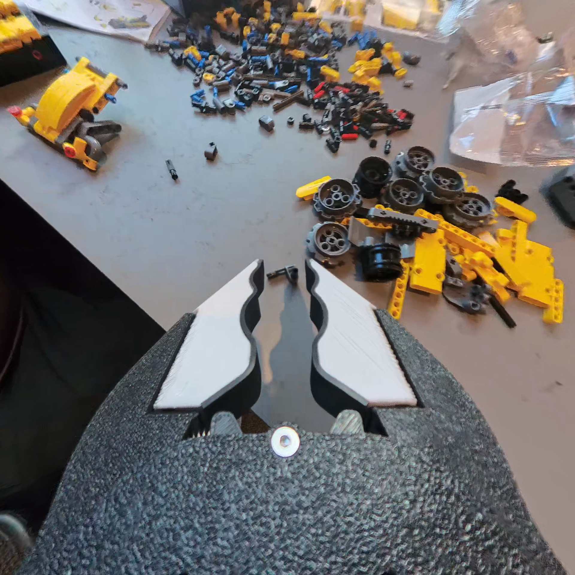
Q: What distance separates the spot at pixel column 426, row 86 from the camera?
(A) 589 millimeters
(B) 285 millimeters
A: B
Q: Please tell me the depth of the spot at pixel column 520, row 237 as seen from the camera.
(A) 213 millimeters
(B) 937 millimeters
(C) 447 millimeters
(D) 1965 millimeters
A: A
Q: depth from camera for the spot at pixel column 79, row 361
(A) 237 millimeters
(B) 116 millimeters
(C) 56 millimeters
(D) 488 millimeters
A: A
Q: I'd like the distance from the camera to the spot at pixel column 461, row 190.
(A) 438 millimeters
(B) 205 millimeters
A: B
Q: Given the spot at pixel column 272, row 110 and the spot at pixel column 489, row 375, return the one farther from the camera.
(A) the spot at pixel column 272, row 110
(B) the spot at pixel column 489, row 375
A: A
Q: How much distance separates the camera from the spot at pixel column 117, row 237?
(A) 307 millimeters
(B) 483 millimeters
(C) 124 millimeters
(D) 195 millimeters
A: D
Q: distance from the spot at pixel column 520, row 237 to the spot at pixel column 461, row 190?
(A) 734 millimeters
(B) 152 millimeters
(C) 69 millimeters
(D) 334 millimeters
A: C
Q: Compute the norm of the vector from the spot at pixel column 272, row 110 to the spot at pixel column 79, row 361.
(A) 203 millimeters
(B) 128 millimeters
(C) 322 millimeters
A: C
